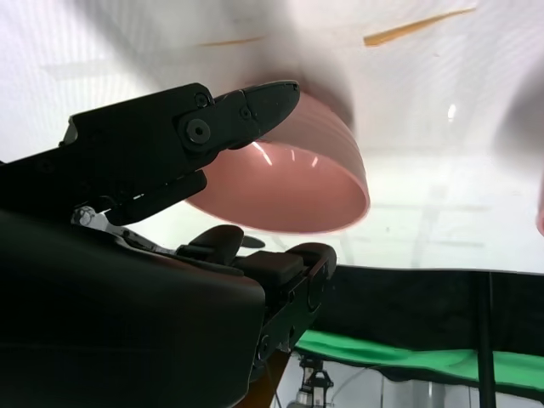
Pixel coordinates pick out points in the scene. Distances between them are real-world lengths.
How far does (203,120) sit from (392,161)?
0.18 m

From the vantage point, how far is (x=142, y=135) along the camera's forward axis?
8.2cm

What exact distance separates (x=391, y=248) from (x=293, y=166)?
0.754ft

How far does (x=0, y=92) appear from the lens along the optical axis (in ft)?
0.81

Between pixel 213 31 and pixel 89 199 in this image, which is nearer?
pixel 89 199

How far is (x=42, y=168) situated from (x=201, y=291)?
4.1 cm

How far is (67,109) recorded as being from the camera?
0.25m

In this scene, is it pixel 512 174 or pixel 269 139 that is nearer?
pixel 269 139

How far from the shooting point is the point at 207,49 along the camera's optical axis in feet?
0.59

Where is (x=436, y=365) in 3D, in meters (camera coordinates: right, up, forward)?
(0.372, -0.367, 0.761)

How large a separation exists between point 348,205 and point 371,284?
1.960 ft

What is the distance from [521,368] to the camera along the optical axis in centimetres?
63.9

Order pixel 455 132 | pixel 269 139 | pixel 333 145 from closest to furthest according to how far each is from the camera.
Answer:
pixel 269 139 → pixel 333 145 → pixel 455 132

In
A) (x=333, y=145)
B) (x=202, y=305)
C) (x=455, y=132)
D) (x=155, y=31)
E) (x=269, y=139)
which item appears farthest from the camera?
(x=455, y=132)

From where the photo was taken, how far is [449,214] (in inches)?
11.89

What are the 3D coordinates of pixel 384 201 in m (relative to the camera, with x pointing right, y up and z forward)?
(0.099, 0.005, 0.300)

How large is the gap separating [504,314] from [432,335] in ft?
0.47

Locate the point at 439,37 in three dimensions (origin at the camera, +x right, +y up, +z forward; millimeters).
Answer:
(75, 76, 150)

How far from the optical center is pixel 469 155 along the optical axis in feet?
0.73

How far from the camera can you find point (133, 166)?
0.266 feet

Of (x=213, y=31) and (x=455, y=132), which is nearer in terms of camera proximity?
(x=213, y=31)

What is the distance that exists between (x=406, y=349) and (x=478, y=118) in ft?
2.18

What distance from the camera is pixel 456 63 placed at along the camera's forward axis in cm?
16.1
